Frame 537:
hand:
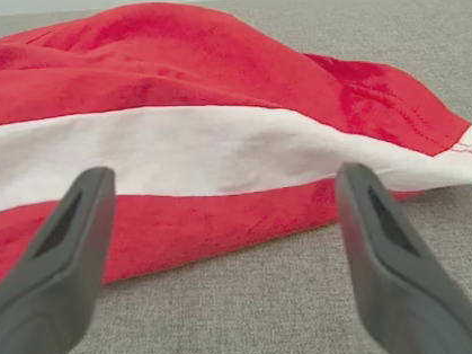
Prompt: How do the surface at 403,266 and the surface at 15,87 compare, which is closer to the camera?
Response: The surface at 403,266

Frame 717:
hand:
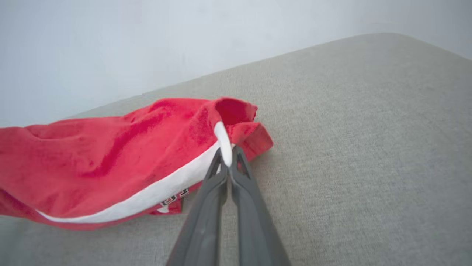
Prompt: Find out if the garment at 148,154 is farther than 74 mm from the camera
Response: Yes

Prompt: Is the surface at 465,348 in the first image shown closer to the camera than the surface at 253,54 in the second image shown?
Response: Yes

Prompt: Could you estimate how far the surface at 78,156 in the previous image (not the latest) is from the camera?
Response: 222 mm

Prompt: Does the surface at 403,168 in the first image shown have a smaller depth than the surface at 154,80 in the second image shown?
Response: Yes

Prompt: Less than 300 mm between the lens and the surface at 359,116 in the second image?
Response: Yes

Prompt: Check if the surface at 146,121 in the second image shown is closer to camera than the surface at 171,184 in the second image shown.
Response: No

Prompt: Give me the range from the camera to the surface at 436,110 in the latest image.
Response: 179 mm

